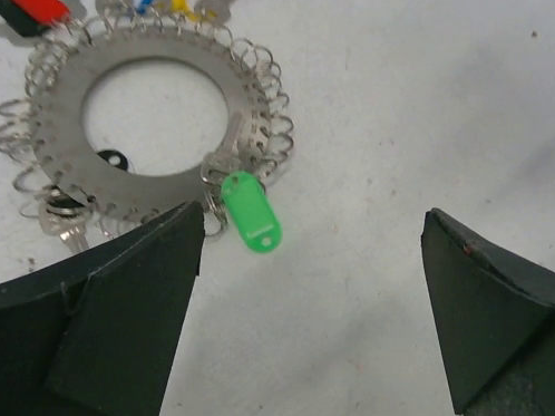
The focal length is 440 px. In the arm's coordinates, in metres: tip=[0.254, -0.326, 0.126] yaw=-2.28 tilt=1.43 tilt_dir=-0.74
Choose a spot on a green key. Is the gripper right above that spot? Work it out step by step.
Green key: at (250, 209)
Going straight down, the gripper lands at: (266, 295)
Offset right in the picture ≈ -0.015 m
Offset up in the picture ≈ 0.042 m
Picture right, in the arm's axes = (cos(yaw), sin(yaw)) = (cos(-2.28), sin(-2.28)) = (-0.651, -0.759)
Picture up, in the arm's axes = (-sin(yaw), cos(yaw)) = (0.759, -0.651)
Move = offset right × picture right + offset up × picture up = -0.015 × (-0.651, -0.759) + 0.042 × (0.759, -0.651) = (0.042, -0.016) m
New position = tip + move = (0.254, -0.326) + (0.042, -0.016) = (0.296, -0.342) m
Length of the move = √(0.042² + (-0.016)²) = 0.045 m
Lined up (within 0.02 m)? 0.045 ≥ 0.02, so no
